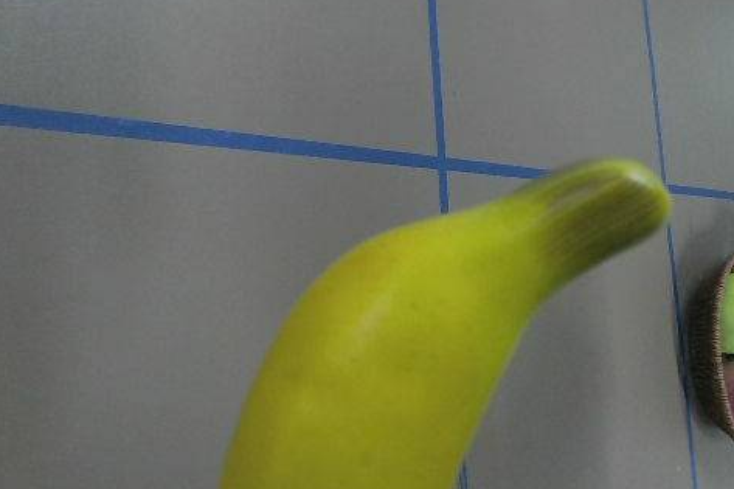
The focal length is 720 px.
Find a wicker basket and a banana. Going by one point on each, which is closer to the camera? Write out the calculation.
Wicker basket: at (705, 317), depth: about 76.4 cm
Banana: at (384, 365), depth: about 11.7 cm
Comparison: 11.7 < 76.4
Answer: banana
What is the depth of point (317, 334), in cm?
12.5
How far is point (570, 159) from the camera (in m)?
0.665
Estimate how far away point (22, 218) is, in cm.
33.3
